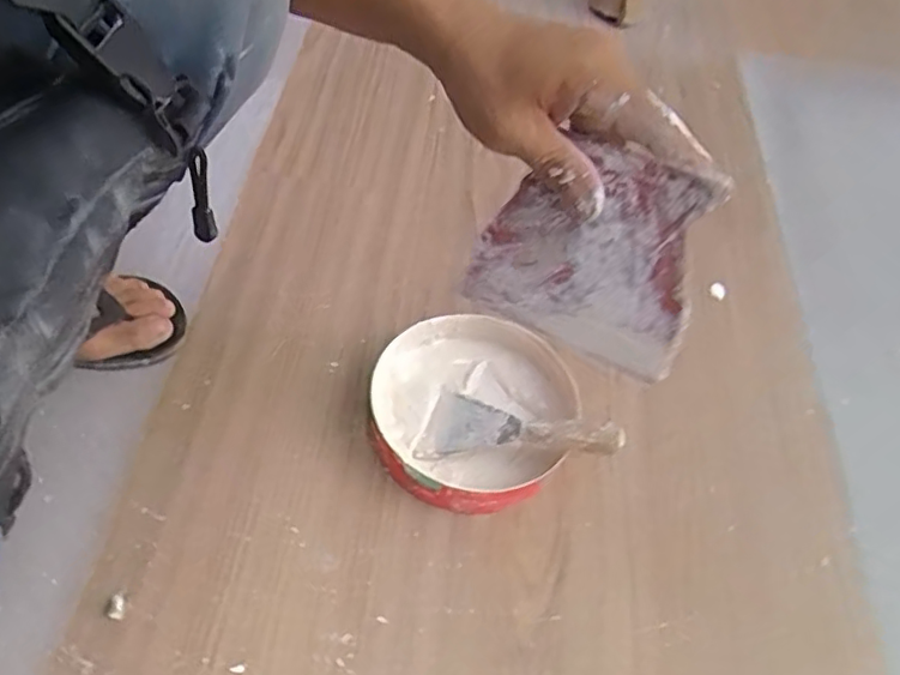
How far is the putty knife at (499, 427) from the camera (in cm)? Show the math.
Edges: (417, 441), (625, 434)
Actual size across the view ≈ 17.5 cm
Apparent size = √((625 - 417)² + (441 - 434)²) = 208 px
Focal length ≈ 690 px
Distance = focal length · actual size / apparent size = 690 · 17.5 / 208 = 58.1 cm
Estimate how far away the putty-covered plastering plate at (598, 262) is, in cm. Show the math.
Edges: (478, 237), (686, 323)
Actual size across the view ≈ 12.4 cm
Apparent size = √((686 - 478)² + (323 - 237)²) = 225 px
Distance = focal length · actual size / apparent size = 690 · 12.4 / 225 = 38.0 cm
